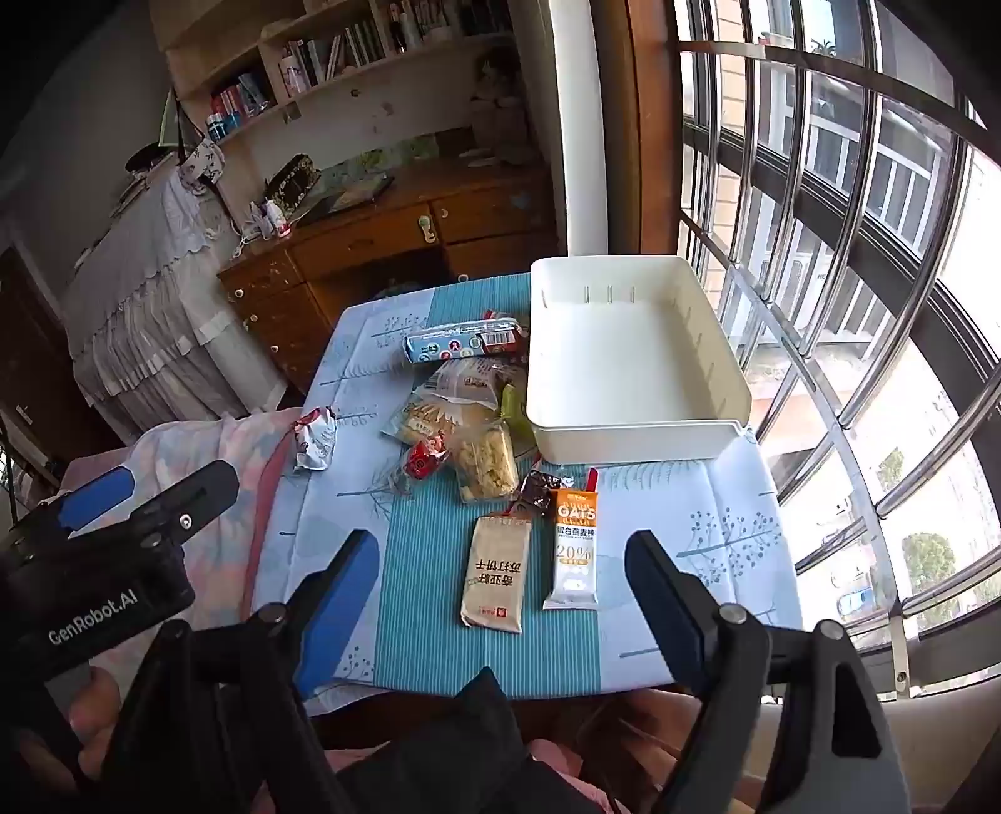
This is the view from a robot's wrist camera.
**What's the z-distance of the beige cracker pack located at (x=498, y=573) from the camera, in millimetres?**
359mm

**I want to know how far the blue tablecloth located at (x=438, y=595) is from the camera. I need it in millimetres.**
367mm

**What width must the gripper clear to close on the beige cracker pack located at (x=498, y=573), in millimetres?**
60mm

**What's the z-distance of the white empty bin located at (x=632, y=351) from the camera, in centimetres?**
51.3cm

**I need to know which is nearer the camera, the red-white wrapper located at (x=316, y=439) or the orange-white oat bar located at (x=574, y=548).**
the orange-white oat bar

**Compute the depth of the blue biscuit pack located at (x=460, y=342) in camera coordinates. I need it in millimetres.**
479mm

